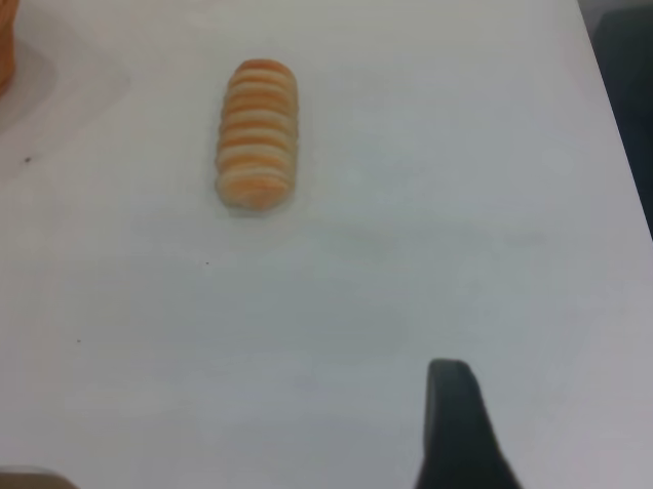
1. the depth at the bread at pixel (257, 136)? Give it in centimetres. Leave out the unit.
48.2
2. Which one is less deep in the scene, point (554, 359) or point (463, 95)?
point (554, 359)
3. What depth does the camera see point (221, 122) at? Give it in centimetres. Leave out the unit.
51.2
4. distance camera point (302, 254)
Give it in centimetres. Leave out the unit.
48.7
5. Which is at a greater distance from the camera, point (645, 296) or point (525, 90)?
point (525, 90)
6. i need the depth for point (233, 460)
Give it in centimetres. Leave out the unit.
40.4
